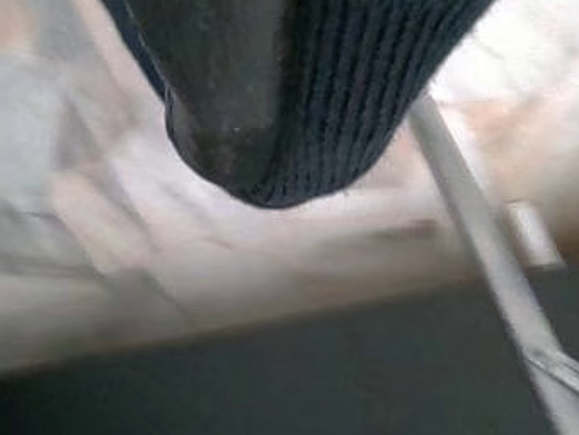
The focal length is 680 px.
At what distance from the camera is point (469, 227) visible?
0.42 m

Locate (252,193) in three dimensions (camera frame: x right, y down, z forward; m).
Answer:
(-0.005, -0.003, 0.088)

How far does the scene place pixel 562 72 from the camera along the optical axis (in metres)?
1.08

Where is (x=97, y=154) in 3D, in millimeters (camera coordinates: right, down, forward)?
(-303, -100, 1058)

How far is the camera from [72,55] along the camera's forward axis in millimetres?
923

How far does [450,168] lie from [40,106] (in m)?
0.71

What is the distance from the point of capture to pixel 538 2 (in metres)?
0.98

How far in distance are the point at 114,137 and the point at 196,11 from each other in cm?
99.8

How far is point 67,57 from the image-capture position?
3.033 ft

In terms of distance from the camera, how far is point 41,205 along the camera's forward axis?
112.1 cm

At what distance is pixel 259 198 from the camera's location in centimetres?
8.9

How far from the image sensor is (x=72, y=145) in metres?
1.04

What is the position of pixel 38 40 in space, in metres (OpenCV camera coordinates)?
(-0.339, -0.240, 0.899)

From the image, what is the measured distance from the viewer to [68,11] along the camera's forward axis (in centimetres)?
87.8
